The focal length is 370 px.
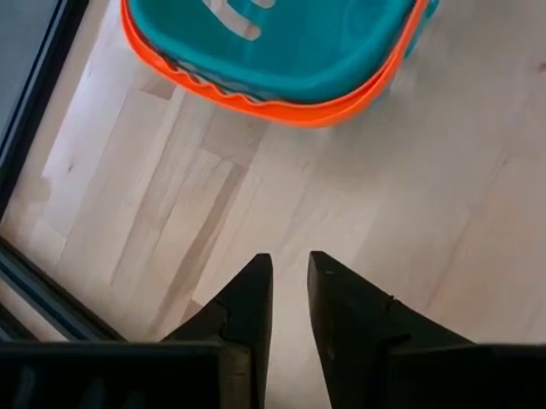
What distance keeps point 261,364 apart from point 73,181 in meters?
0.320

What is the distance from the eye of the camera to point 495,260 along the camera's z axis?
206mm

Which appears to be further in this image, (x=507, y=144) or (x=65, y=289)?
(x=65, y=289)

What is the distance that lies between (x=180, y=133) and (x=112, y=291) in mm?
143

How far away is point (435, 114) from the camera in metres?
0.227

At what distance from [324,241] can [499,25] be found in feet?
0.529

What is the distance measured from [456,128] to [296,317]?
0.493 feet

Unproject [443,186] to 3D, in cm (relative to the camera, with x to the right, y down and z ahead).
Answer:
(9.8, -1.0, 22.0)

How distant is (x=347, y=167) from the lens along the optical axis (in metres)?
0.241

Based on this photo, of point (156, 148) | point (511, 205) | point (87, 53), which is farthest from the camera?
point (87, 53)

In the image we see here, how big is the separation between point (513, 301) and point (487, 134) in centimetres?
9.2

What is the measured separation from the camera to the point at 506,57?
0.217 meters

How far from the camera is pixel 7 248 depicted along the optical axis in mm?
346

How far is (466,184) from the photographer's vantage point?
0.216 m

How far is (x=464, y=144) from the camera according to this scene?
21.9cm

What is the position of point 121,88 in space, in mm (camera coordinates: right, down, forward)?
(-137, -105, 323)

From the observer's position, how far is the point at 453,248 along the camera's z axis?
21.4 centimetres

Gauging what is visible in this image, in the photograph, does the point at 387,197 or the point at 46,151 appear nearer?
the point at 387,197

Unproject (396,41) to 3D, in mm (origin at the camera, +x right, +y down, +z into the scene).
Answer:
(47, -63, 145)

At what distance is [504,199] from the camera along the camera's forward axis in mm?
208

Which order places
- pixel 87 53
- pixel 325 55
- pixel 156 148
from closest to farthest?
pixel 325 55, pixel 156 148, pixel 87 53

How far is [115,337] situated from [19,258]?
143mm

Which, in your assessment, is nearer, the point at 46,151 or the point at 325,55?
the point at 325,55
